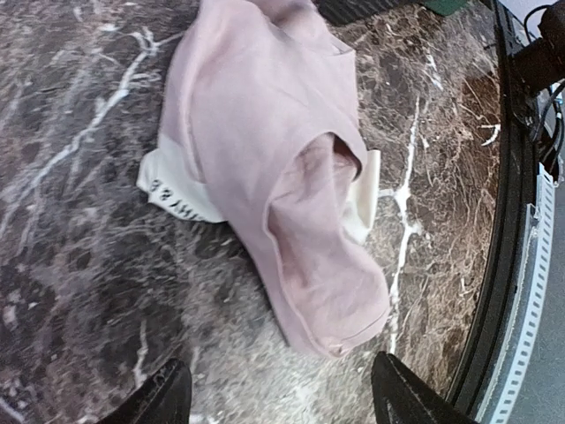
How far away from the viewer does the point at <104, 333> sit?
Looks like 6.0in.

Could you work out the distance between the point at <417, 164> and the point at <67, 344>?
My estimate is 11.1in.

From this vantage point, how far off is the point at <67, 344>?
About 5.7in.

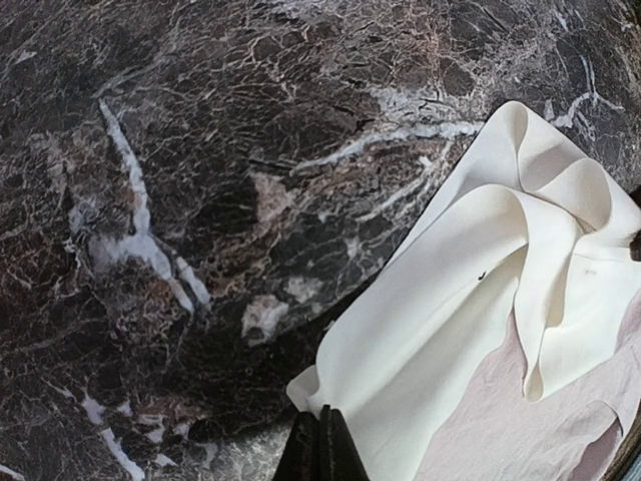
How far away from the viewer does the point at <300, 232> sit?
Looks like 4.0in.

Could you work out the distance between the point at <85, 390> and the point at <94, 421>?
My estimate is 0.5in.

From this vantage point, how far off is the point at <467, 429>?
About 4.8in.

